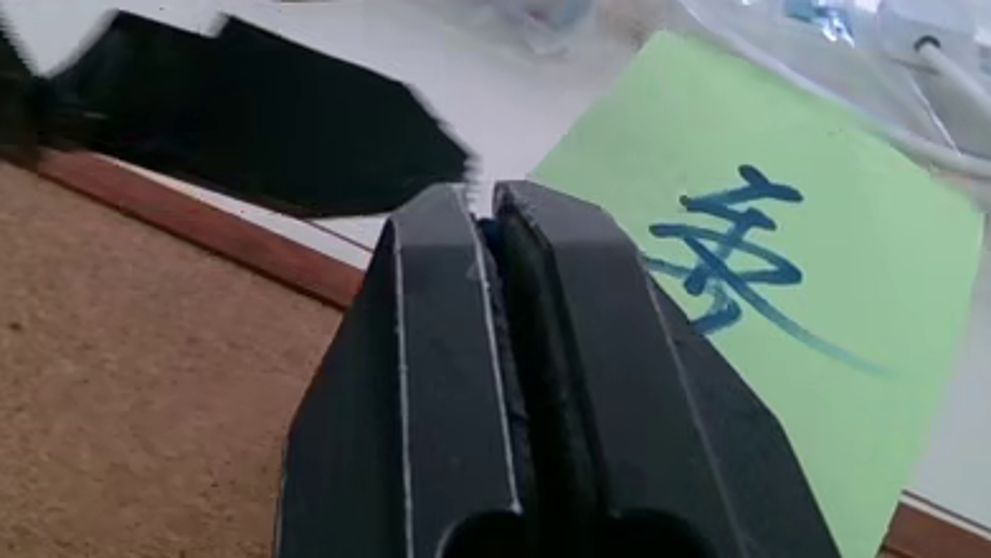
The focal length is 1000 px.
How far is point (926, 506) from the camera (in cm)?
26.1
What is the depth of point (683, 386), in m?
0.07
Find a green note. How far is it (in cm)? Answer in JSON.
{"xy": [786, 252], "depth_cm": 13.1}
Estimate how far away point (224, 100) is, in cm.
15.7
